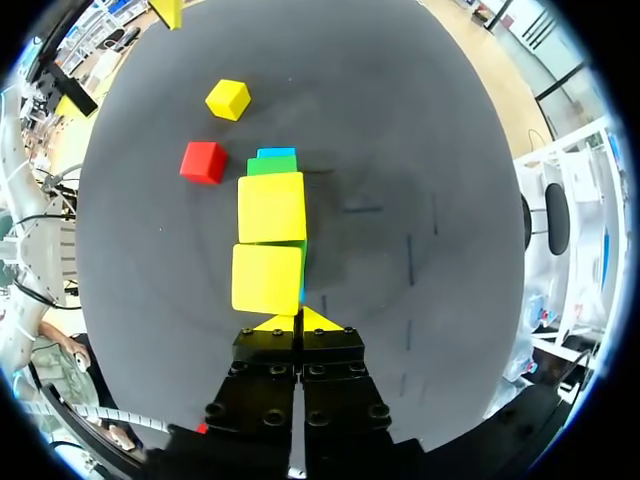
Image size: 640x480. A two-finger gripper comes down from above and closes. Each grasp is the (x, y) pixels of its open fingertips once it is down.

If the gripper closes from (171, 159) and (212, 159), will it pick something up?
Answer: No

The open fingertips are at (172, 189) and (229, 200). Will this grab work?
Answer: No

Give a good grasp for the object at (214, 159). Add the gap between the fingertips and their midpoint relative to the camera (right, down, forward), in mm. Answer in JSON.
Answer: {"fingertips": [[180, 166], [240, 165]], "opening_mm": 67, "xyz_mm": [-92, -63, 174]}

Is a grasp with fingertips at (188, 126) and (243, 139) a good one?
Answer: No

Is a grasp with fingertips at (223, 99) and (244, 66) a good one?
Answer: No

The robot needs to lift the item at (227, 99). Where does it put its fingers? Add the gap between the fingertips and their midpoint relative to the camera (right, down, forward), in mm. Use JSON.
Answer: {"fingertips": [[215, 125], [248, 85]], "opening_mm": 57, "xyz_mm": [-76, -132, 177]}

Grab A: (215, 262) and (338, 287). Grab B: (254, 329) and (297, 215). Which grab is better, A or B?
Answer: A

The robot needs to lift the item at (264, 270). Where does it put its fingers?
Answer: [[232, 241], [326, 244]]

